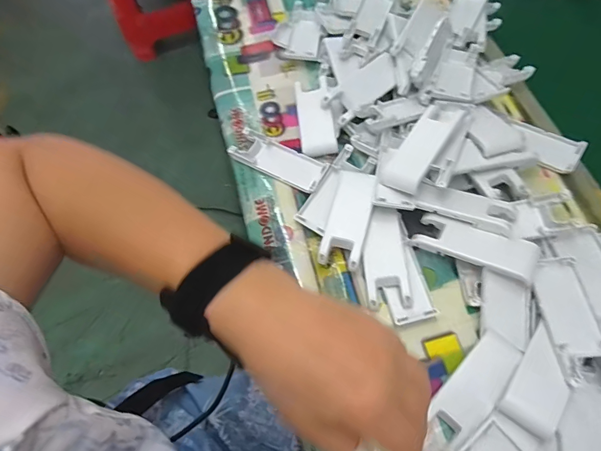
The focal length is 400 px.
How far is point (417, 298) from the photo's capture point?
1.209ft

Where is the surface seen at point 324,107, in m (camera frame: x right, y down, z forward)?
(0.027, -0.132, 0.451)

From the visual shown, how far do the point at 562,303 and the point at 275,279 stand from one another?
25.8 cm

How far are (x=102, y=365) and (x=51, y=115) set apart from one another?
0.99 meters

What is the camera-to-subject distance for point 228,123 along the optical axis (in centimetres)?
47.2

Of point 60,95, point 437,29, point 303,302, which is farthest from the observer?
point 60,95

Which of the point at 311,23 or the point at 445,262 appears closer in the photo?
the point at 445,262

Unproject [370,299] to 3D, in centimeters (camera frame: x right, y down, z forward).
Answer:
(6.2, 6.6, 36.0)

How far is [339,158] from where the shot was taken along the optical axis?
0.43 meters

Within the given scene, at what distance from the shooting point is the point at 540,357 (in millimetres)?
321

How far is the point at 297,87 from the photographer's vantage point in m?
0.47

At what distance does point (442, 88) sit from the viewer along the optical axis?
16.73 inches

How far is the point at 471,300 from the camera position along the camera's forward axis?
0.35 metres

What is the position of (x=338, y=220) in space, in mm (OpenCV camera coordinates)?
(37, -5, 395)

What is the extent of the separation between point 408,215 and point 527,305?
128 mm

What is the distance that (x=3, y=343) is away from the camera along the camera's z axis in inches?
6.17

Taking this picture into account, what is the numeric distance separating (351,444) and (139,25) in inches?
64.30

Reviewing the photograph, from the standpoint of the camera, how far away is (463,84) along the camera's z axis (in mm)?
430

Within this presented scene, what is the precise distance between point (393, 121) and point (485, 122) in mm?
91

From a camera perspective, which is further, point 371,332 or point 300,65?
point 300,65

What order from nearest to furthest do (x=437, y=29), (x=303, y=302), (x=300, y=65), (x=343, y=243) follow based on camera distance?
(x=303, y=302) → (x=343, y=243) → (x=437, y=29) → (x=300, y=65)

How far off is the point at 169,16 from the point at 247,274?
5.104 feet

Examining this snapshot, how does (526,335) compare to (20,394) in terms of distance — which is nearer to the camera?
(20,394)
